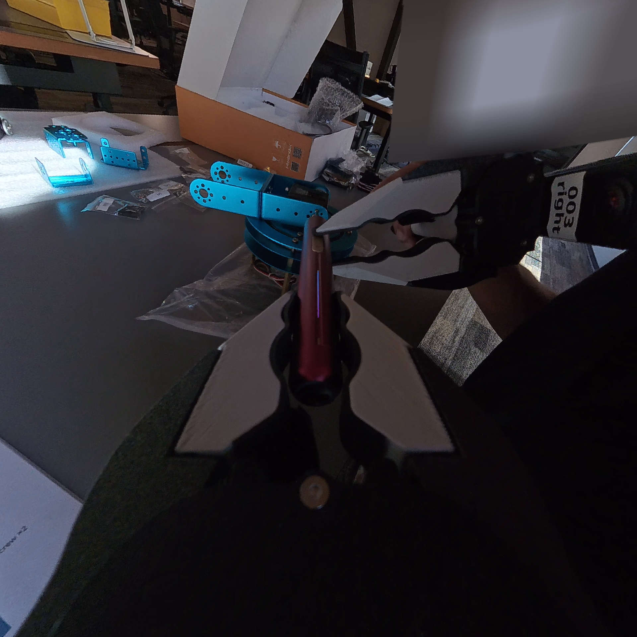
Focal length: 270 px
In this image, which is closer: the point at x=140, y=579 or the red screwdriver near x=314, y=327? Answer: The point at x=140, y=579 is closer to the camera.
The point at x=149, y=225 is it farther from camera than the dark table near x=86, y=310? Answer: yes
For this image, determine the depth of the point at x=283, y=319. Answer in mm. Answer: About 109mm from the camera.
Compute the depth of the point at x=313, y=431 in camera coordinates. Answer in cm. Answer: The depth is 20.8cm.
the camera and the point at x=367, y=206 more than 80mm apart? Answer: yes
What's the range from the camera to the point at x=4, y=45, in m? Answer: I'd estimate 0.762m.
